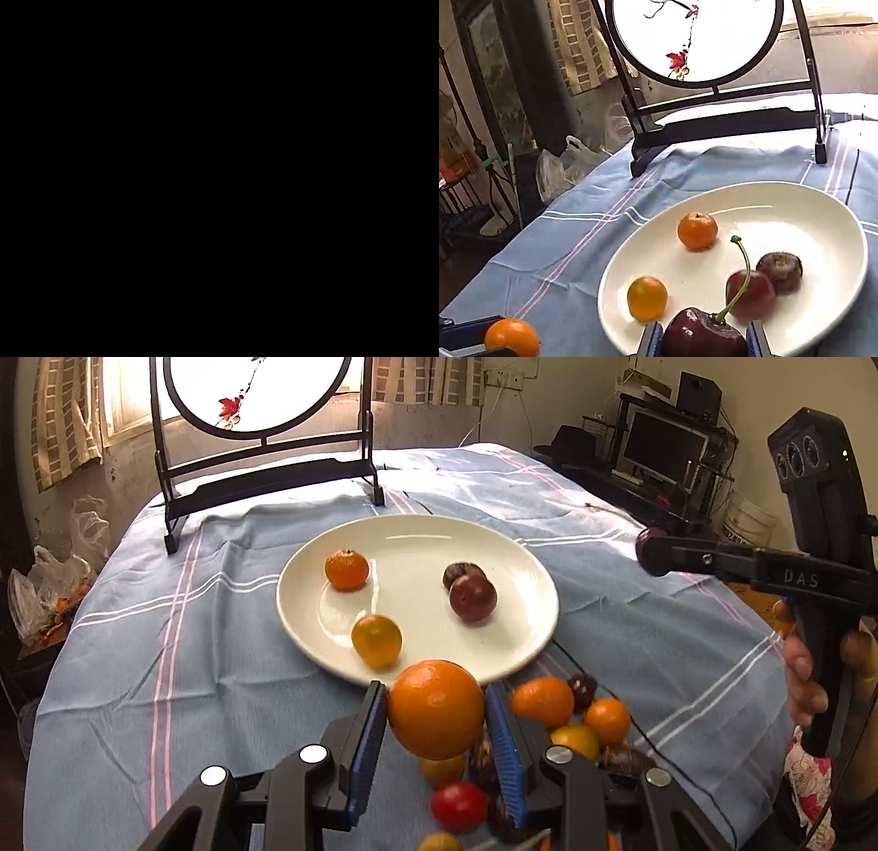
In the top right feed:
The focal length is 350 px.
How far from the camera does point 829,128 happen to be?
57.8cm

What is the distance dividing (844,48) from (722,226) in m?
0.98

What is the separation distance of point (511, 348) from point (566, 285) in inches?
9.11

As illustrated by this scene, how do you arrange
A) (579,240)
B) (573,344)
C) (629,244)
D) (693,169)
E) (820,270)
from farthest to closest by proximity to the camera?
(693,169)
(579,240)
(629,244)
(573,344)
(820,270)

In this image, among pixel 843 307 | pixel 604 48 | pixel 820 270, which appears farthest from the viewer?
pixel 604 48

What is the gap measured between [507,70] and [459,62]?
0.58 meters

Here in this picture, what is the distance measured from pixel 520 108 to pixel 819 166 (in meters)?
1.62

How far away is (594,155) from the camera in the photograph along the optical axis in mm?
1473

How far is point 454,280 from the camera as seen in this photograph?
242.2cm

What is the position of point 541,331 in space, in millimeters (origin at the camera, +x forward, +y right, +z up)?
(346, -135, -163)

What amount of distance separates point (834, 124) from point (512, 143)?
1.77 meters

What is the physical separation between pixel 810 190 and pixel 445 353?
0.51m

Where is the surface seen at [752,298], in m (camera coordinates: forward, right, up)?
(0.252, 0.072, -0.092)

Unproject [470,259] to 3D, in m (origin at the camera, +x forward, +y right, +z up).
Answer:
(2.568, -1.596, -0.597)

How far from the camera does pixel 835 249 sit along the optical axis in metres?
0.29

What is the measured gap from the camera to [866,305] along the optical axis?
0.23 m

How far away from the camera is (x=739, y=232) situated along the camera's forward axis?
37.7cm

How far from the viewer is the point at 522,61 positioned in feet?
5.23

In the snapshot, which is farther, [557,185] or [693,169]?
[557,185]

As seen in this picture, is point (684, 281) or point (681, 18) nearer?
point (684, 281)

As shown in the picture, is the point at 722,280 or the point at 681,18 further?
the point at 681,18

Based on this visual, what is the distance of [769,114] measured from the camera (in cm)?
56.7

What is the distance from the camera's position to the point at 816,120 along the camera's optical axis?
1.684ft
